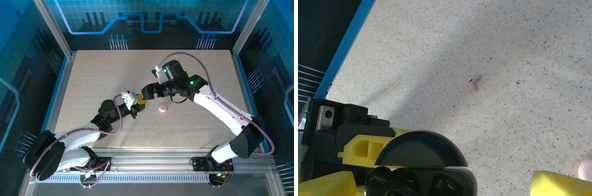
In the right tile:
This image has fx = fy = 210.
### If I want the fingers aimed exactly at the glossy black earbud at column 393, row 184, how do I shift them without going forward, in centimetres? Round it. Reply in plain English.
For the TCP to aim directly at the glossy black earbud at column 393, row 184, the required in-plane correction is 2 centimetres left and 1 centimetre down.

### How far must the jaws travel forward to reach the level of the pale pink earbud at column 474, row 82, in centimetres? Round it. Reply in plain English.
To be level with the pale pink earbud at column 474, row 82, the gripper must still advance 27 centimetres.

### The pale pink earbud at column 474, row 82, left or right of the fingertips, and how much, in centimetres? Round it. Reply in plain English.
The lateral shift required before the jaws line up with the pale pink earbud at column 474, row 82 is 6 centimetres right.

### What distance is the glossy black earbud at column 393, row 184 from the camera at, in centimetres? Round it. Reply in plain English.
The range from the camera to the glossy black earbud at column 393, row 184 is 10 centimetres.

